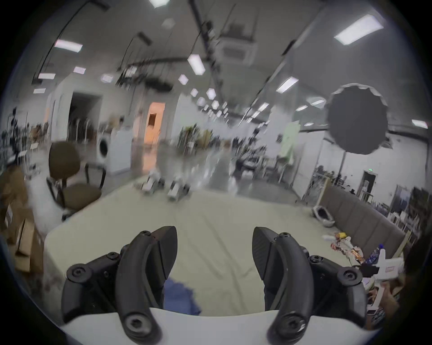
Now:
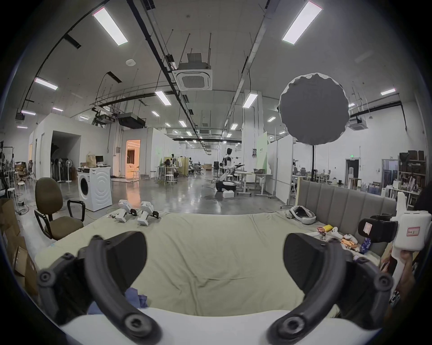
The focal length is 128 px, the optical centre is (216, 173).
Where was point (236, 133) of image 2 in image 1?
[263, 114]
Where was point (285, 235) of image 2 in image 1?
[308, 233]
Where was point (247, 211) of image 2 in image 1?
[264, 197]
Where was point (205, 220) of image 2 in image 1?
[236, 202]
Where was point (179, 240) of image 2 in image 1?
[215, 222]
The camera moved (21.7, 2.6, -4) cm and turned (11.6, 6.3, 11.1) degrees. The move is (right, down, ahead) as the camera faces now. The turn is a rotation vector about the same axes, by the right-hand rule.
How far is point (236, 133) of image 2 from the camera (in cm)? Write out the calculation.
Match in image 1: (263, 114)
Lens distortion: too large to triangulate
Depth by eye ≈ 762.3 cm
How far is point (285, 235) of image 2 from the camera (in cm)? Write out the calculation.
Match in image 1: (308, 233)
Lens distortion: too large to triangulate
Depth by eye ≈ 76.4 cm
